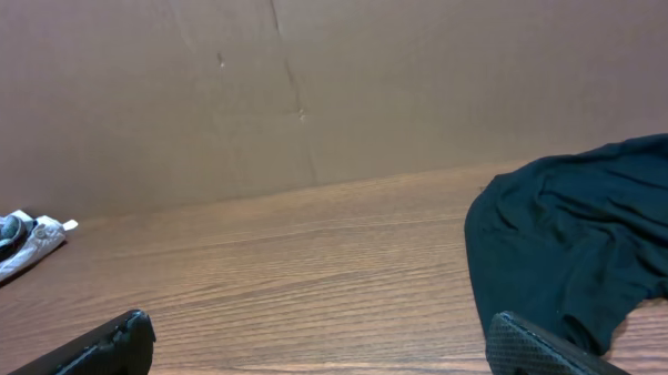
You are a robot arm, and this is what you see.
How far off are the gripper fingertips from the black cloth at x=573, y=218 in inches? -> Approximately 16.4 inches
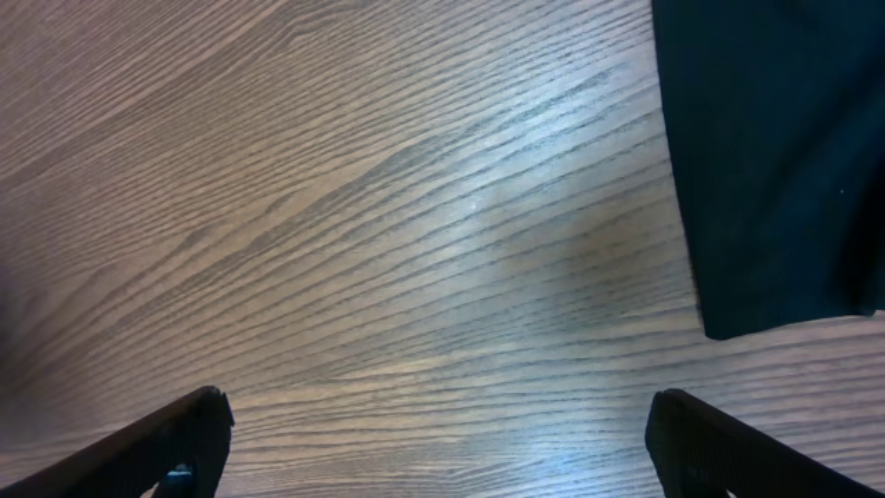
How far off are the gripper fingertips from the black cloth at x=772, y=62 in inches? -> Approximately 8.2 inches
